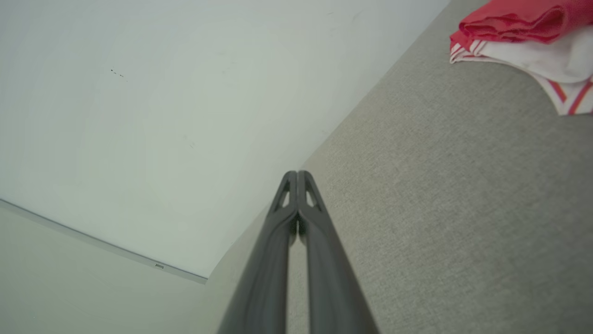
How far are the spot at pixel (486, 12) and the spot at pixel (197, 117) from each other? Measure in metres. 0.675
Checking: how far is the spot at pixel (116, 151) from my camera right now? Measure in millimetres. 764
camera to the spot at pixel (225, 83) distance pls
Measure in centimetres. 62.2
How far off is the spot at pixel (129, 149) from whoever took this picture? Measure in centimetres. 75.7
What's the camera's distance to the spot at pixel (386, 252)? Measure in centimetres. 20.1
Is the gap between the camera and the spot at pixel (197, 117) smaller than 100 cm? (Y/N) Y
